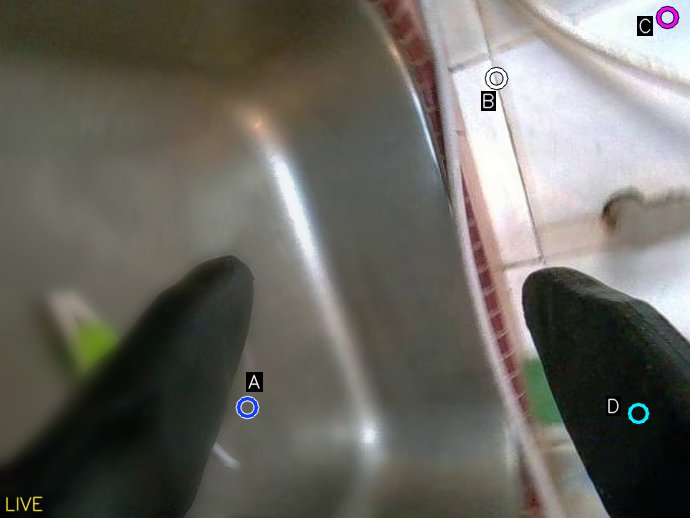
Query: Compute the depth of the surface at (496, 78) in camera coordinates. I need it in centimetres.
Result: 37.9
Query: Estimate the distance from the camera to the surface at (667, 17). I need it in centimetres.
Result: 32.3
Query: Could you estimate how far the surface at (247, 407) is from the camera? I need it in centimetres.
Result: 32.8
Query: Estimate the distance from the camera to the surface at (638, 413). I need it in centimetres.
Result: 6.5
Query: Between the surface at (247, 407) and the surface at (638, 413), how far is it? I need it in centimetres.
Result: 30.2
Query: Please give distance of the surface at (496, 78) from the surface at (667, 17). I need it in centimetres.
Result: 12.3
